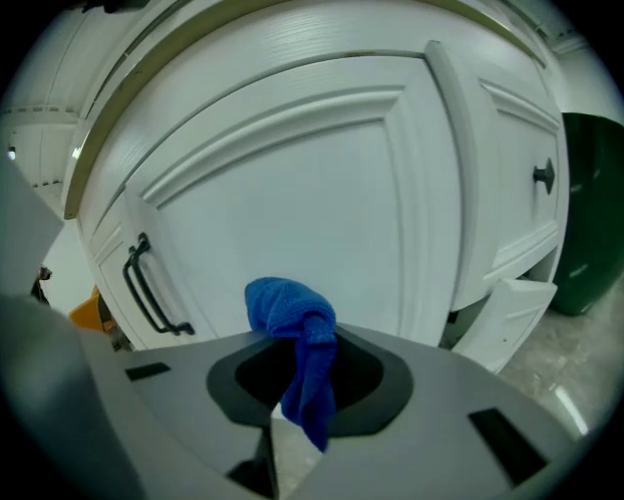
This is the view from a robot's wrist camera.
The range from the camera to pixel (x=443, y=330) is 4.8 inches.
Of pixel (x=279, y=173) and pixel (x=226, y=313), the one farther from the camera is pixel (x=226, y=313).
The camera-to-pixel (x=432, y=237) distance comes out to 3.7 inches.
